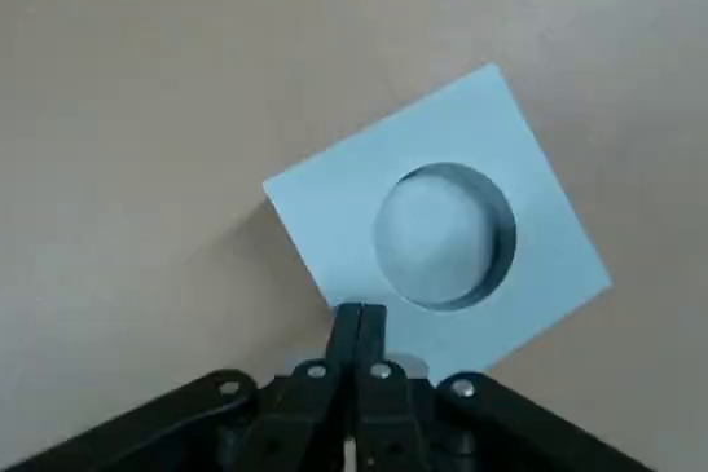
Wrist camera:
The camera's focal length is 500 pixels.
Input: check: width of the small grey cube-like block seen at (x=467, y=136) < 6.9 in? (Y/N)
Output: Y.
